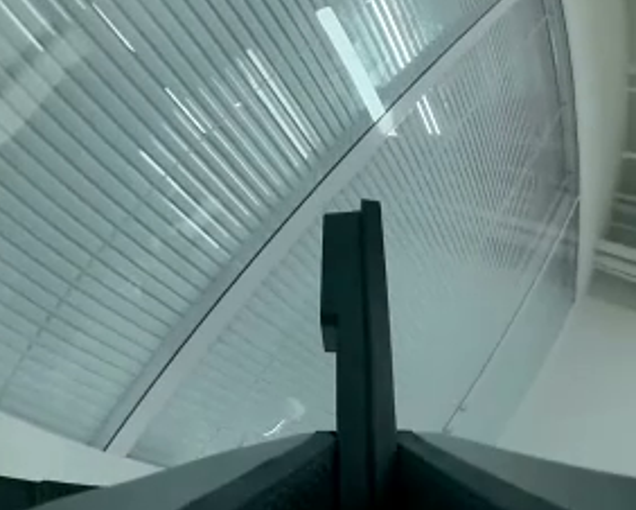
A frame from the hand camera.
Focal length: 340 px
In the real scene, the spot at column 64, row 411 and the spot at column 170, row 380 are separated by 6.6 inches, point to point.
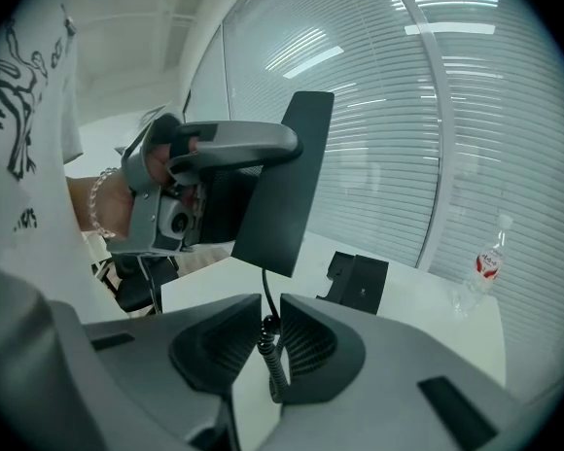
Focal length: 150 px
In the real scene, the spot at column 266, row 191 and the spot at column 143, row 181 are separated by 4.6 inches, point to point.
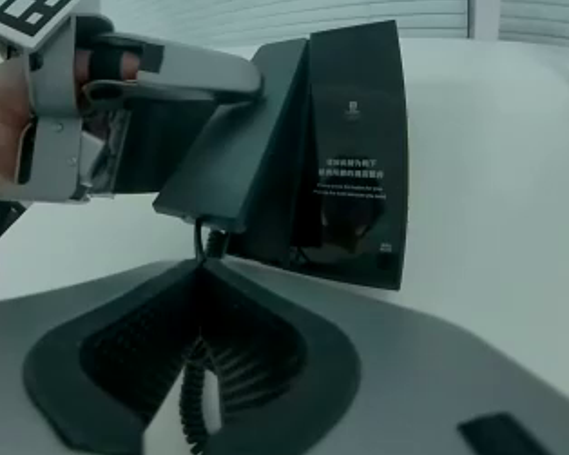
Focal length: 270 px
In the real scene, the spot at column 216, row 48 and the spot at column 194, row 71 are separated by 19.5 inches, point to point.
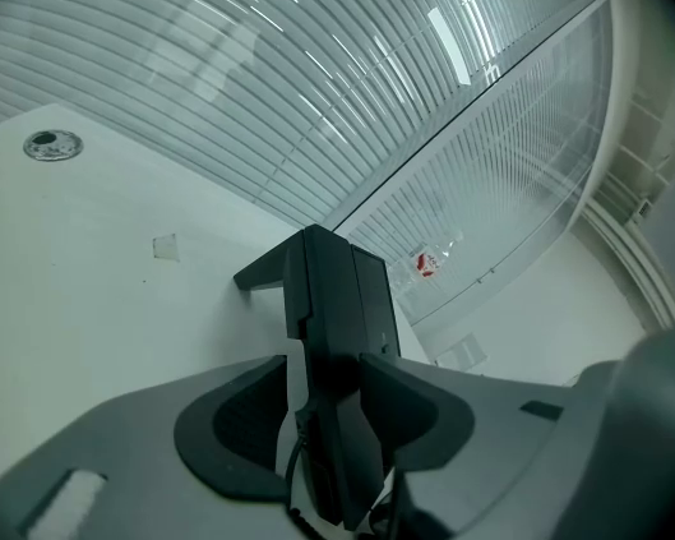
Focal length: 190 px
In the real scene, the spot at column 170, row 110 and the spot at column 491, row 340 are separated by 91.9 inches, point to point.
